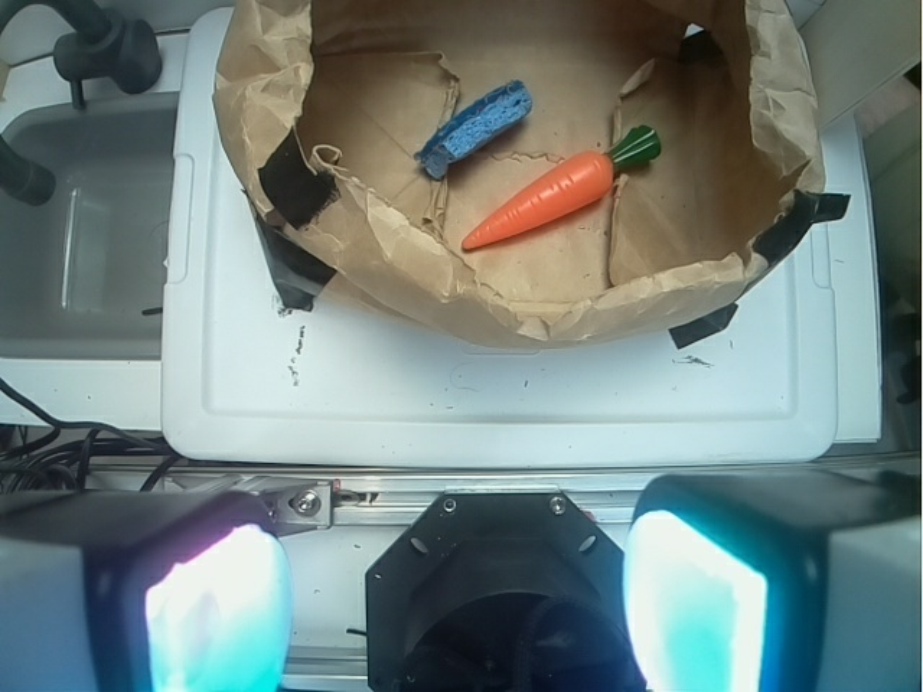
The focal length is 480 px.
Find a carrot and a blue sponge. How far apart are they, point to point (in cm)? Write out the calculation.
Carrot: at (551, 198), depth ≈ 26.7 cm
Blue sponge: at (473, 127), depth ≈ 25.8 cm
Offset in the image plane ≈ 5.7 cm
Depth offset = 26.7 - 25.8 = 0.9 cm
Total distance = sqrt(offset in the image plane^2 + depth offset^2) = sqrt(5.7^2 + 0.9^2) = 5.8 cm
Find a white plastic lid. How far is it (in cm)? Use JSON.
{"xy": [491, 389], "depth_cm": 28.0}
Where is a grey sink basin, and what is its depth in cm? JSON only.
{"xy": [80, 245], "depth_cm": 32.4}
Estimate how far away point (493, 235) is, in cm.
27.4
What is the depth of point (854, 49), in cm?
24.2
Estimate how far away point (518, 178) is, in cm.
28.7
